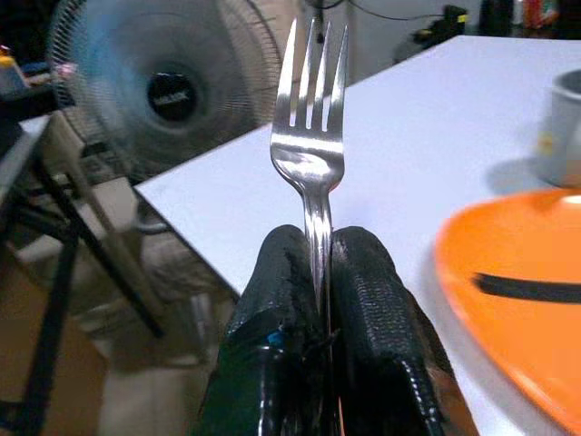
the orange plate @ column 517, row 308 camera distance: 21.8 centimeters
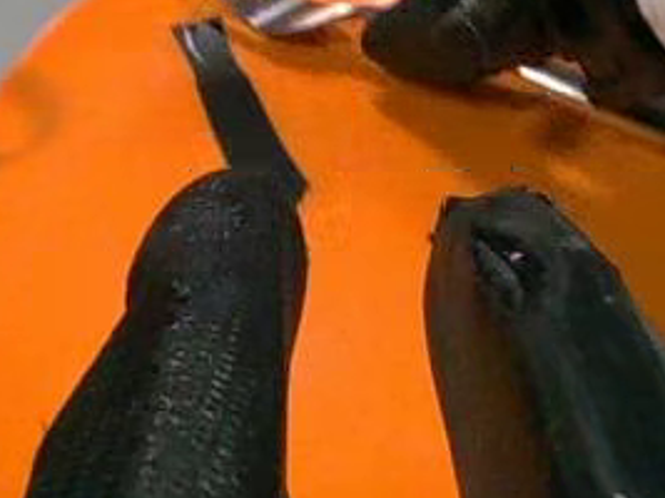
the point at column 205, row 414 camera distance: 6.5 centimeters
